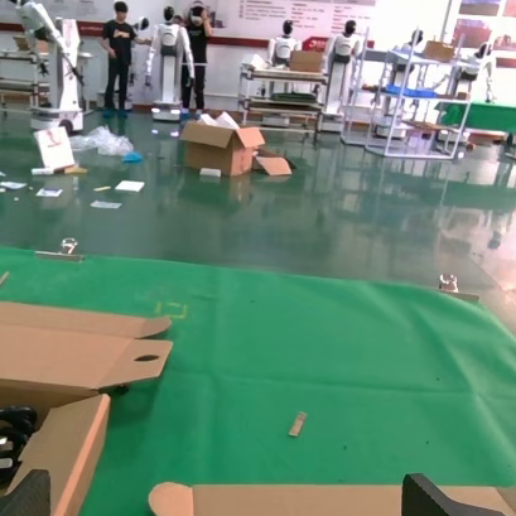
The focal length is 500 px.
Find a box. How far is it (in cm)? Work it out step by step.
Pixel: (223, 149)
Opposite edges: (186, 146), (253, 152)
Span in the image = √((253 − 186)² + (152 − 146)²) = 67 px
Actual span ≈ 56.5 cm
Distance = focal length × actual span ÷ span in the image = 500 × 56.5 ÷ 67 = 421.6 cm
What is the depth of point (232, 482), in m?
0.39
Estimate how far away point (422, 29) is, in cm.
514.3
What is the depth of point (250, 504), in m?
0.36
